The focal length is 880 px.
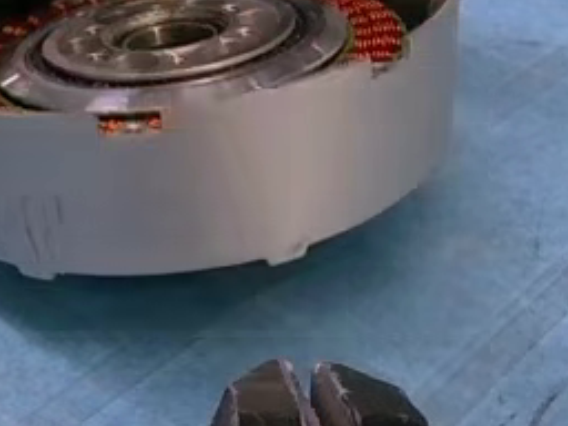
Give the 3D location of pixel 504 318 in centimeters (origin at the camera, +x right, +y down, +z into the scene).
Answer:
(3.4, 1.7, 13.9)

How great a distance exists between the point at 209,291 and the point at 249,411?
0.064 m

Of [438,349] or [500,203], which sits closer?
[438,349]

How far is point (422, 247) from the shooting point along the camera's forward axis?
15.4 centimetres

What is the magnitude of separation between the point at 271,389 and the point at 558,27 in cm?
16.2

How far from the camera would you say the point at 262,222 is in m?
0.123

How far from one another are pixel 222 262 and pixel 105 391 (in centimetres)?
2.8

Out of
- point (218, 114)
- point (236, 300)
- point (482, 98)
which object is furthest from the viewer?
point (482, 98)

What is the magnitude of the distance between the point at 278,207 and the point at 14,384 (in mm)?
50

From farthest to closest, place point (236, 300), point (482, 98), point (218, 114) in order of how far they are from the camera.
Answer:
point (482, 98) > point (236, 300) > point (218, 114)

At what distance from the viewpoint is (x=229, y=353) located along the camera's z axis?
0.440ft

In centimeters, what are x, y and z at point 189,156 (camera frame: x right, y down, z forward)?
(-1.3, -0.7, 11.8)

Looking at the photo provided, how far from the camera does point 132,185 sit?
0.388 feet

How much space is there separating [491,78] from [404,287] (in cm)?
7.4

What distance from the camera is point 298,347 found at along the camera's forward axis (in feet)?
0.444

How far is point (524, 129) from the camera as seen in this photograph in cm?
18.4

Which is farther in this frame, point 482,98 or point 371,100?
point 482,98

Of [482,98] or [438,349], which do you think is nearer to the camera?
[438,349]

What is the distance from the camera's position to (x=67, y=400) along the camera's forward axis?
0.128 meters

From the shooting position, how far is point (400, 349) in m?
0.134

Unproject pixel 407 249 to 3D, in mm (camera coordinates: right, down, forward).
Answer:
(21, 7, 153)

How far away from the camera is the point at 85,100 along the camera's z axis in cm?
12.2

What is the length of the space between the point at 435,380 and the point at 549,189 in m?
0.054
